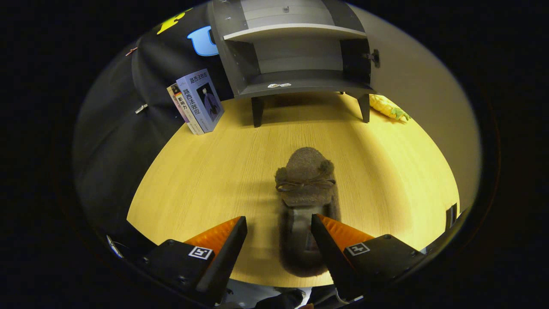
Looking at this photo, what's the depth of pixel (x=250, y=187)?
a: 46.0 centimeters
b: 25.3 centimeters
b
Looking at this photo, what's the depth of pixel (x=209, y=165)?
a: 18.9 centimeters
b: 53.0 centimeters
c: 31.7 centimeters
d: 11.3 centimeters
c
Camera-to-pixel (x=264, y=234) range?
a: 38.9 centimeters
b: 168.6 centimeters
c: 81.0 centimeters
d: 18.7 centimeters
d
Depth estimate for pixel (x=292, y=77), please.
a: 34.3 centimeters
b: 17.3 centimeters
c: 8.7 centimeters
d: 68.0 centimeters
a
Pixel (x=246, y=141) and pixel (x=370, y=220): which of them is farther from the lens?
a: pixel (x=370, y=220)
b: pixel (x=246, y=141)
b
How much distance separates the camera from pixel (x=168, y=205)?
a: 14.0 centimeters
b: 7.9 centimeters
c: 24.9 centimeters
d: 44.0 centimeters
c
How long would a straight line from pixel (x=246, y=141) to pixel (x=250, y=187) be?
a: 30.2 centimeters
b: 15.5 centimeters
c: 7.9 centimeters
d: 4.1 centimeters
b
